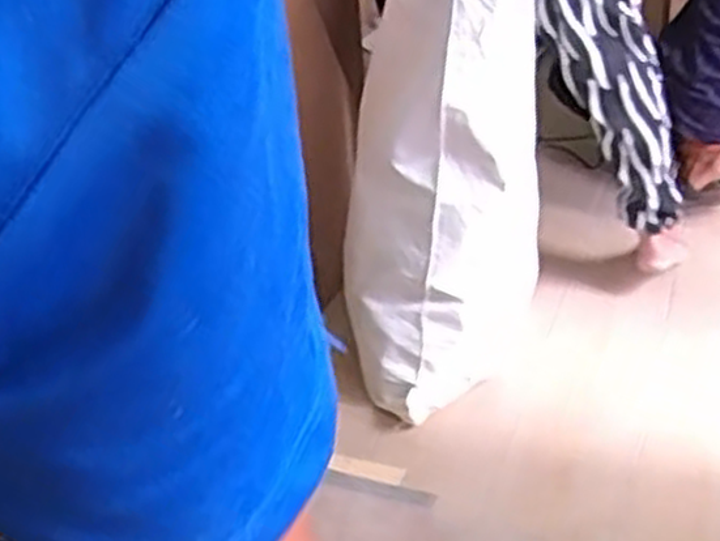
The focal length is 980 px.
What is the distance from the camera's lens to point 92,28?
142 mm

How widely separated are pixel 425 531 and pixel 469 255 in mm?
434

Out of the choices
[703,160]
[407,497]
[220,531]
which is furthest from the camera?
[703,160]

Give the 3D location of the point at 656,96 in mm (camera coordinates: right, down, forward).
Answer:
(569, -334, 1822)

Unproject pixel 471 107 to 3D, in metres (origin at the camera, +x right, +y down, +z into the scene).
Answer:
(0.166, -0.243, 1.437)

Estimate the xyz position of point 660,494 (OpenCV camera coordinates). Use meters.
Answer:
(0.451, 0.336, 1.462)

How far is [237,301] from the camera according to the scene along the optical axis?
18.4 centimetres

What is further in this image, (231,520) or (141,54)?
(231,520)

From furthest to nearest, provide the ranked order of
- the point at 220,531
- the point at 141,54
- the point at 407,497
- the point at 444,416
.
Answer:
the point at 444,416
the point at 407,497
the point at 220,531
the point at 141,54

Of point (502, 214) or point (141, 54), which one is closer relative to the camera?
point (141, 54)

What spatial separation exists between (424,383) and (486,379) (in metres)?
0.119

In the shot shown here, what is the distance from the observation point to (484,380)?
1661 millimetres

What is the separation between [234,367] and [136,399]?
22 millimetres

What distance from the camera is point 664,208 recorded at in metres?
1.833

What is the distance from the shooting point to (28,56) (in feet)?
0.461

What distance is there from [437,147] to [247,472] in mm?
1273

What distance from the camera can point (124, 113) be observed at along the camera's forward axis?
5.76 inches

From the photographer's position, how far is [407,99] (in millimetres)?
1511

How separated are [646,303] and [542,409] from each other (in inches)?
17.35

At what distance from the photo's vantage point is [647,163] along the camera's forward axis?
1.828 m

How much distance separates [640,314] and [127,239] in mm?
1885

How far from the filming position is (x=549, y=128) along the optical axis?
259.6 centimetres

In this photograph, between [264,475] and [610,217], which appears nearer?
[264,475]
